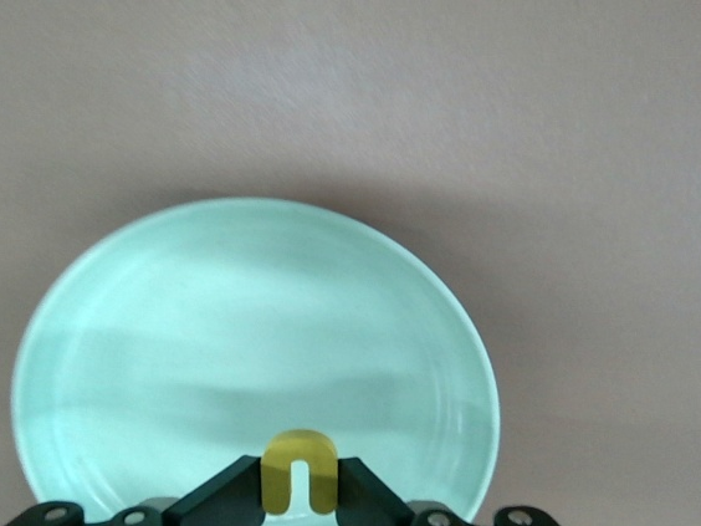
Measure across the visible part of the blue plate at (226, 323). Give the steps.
True size ≈ 18.1 cm
Opposite edges: (17, 360), (487, 357)
Size in the image = √((487 − 17)² + (360 − 357)²) = 470 px
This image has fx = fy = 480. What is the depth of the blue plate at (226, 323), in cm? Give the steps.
Depth = focal length × true size / size in the image = 480 × 18.1 / 470 = 18.5 cm
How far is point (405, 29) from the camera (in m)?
0.18
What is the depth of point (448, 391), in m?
0.21
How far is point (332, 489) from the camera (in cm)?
14.4
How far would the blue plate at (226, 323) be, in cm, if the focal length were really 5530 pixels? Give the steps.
Depth = focal length × true size / size in the image = 5530 × 18.1 / 470 = 213.0 cm
